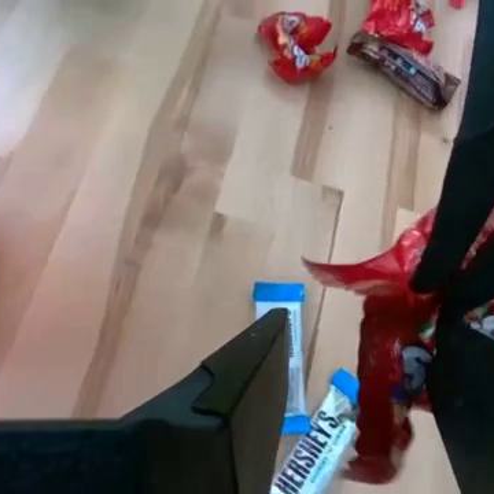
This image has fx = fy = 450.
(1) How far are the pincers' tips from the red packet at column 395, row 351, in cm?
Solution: 2.3 cm.
